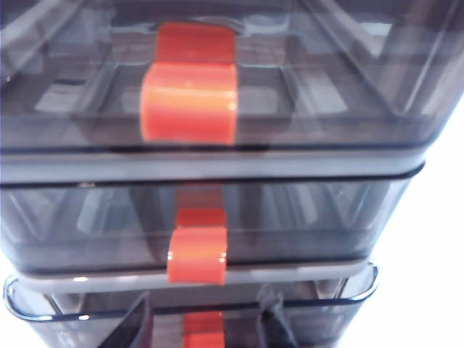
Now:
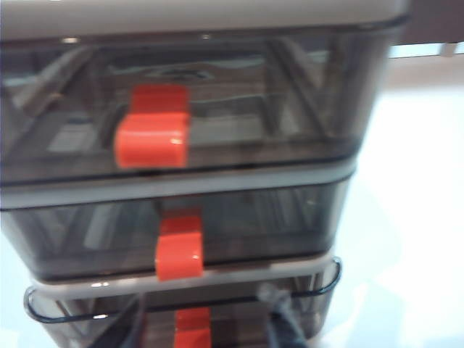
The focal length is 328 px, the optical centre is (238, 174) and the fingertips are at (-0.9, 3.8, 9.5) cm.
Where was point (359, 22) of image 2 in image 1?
out of view
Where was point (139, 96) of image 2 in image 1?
[167, 39]
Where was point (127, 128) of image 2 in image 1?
[156, 83]
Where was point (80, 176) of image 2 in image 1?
[78, 147]
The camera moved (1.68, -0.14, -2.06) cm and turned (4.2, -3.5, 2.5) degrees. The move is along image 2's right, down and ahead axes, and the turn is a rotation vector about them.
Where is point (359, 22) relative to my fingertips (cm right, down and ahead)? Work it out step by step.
In image 1: out of view, so can't triangulate
Depth: about 8.8 cm
Right of the camera = (x - centre x) * depth / focal length = (359 - 238) * 8.8 / 328 = 3.2 cm
Down from the camera = (y - centre y) * depth / focal length = (22 - 174) * 8.8 / 328 = -4.1 cm
Offset = (right, down, depth) - fingertips = (3.2, -4.1, 8.8) - (-0.9, 3.8, 9.5) = (4.1, -7.9, -0.7) cm
Between the fingers? no
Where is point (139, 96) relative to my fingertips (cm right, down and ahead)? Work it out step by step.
In image 1: (167, 39)
Lens distortion: small
Corrected for the turn = (167, 39) rotated by (-4.2, 3.5, -2.5) degrees = (184, 70)
Shift in x = 184 - 139 = 45 px
Pixels from centre = 184 - 238 = -54 px
Depth = (focal length * move right - pixels from centre * move ahead) / shift = (328 * 1.68 - (-54) * (-2.06)) / 45 = (551.04 - 111.24) / 45 = 439.8 / 45 = 9.8 cm
Right of the camera = (x - centre x) * depth / focal length = (139 - 238) * 9.8 / 328 = -3.0 cm
Down from the camera = (y - centre y) * depth / focal length = (96 - 174) * 9.8 / 328 = -2.3 cm
Offset = (right, down, depth) - fingertips = (-3.0, -2.3, 9.8) - (-0.9, 3.8, 9.5) = (-2.1, -6.1, 0.3) cm
Between the fingers? no
